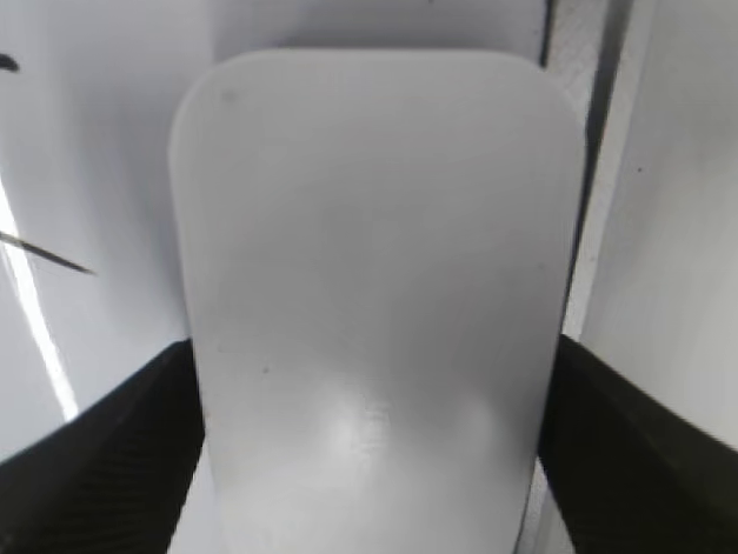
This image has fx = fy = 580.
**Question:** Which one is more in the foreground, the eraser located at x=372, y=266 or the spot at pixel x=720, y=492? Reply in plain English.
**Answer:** Closer: the spot at pixel x=720, y=492

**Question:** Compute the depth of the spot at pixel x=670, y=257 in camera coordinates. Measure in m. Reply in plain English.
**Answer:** About 0.137 metres.

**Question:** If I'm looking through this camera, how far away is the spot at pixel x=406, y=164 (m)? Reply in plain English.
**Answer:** Depth: 0.088 metres.

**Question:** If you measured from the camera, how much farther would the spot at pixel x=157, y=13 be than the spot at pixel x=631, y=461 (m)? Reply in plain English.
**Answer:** 0.021 metres farther.

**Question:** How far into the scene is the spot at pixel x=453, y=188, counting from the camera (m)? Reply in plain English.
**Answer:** Somewhere near 0.090 metres.

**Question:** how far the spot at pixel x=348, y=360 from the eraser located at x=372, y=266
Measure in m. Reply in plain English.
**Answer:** roughly 0.019 metres

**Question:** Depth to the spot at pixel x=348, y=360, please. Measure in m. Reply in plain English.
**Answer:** Around 0.103 metres.

